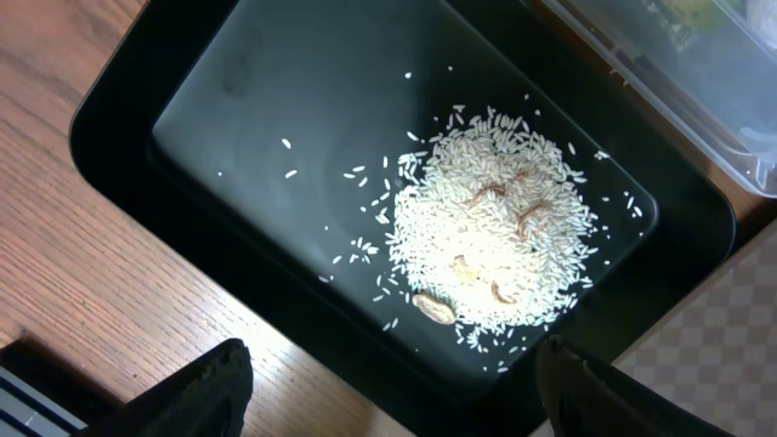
**What direction, left or right, puts the gripper in line with the black tray located at x=147, y=111?**
left

**For the rice scraps located at x=492, y=237, what's the left/right correction for the gripper? (Unit: centimetres)**
right 5.5 centimeters

**Relative to the claw's center line in the wrist camera, how far up or down is the black tray located at x=147, y=111? (Unit: centimetres)**
up 3.3 centimeters

**How far from the camera would you say the rice scraps located at x=492, y=237 is? (Unit: centimetres)**
21.4 centimeters

